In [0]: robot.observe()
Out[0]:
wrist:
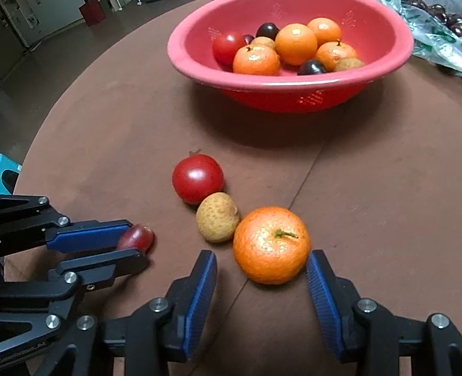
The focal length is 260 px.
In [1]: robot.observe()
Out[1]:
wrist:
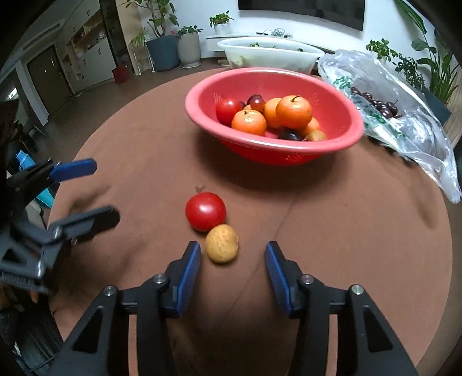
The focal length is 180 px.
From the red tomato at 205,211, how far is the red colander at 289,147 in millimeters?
73
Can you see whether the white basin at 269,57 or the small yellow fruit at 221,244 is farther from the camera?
white basin
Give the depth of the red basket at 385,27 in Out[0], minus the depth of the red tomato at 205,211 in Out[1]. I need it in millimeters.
27
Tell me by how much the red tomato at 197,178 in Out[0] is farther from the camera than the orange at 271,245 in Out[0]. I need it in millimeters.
29
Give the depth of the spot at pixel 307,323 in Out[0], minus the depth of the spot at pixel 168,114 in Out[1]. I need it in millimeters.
-139
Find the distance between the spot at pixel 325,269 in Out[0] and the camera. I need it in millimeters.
99
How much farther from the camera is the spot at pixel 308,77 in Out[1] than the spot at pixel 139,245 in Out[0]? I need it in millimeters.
42
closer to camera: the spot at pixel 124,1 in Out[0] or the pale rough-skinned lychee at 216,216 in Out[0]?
pale rough-skinned lychee at 216,216 in Out[0]
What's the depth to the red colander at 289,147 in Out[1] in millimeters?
109
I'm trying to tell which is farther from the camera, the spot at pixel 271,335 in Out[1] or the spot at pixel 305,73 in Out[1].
spot at pixel 305,73 in Out[1]
